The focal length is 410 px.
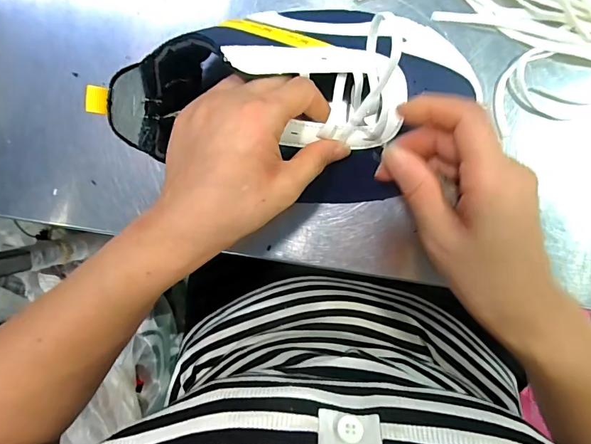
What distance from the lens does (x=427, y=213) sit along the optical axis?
0.727 feet

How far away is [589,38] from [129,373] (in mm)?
856

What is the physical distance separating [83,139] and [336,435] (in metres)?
0.311

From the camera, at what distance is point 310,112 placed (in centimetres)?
25.7

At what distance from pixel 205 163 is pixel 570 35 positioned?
26.9cm

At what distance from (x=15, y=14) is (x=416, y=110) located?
356mm

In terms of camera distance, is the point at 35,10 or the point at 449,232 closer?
the point at 449,232

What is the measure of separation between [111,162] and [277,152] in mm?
186

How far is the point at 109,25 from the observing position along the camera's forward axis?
0.342 m

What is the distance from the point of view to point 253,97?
228 mm

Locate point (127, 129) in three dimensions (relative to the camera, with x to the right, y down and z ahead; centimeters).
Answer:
(-11.0, -6.1, 26.5)

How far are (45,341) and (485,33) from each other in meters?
0.358

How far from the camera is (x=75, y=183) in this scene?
1.177 feet

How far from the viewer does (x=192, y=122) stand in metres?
0.242

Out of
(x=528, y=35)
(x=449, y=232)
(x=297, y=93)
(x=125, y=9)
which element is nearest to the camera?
(x=449, y=232)

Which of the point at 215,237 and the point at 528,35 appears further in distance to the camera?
the point at 528,35

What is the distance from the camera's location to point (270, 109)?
0.226 m

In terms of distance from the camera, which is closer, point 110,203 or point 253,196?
point 253,196

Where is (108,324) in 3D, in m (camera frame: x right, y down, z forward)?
(-0.113, 0.062, 0.247)

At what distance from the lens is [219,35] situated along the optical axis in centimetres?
25.6

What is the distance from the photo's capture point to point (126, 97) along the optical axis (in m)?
0.259

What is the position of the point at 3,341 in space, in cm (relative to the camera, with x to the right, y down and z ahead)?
(-18.0, 7.3, 25.3)

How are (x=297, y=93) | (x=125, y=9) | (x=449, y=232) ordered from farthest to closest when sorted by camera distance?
(x=125, y=9) > (x=297, y=93) > (x=449, y=232)
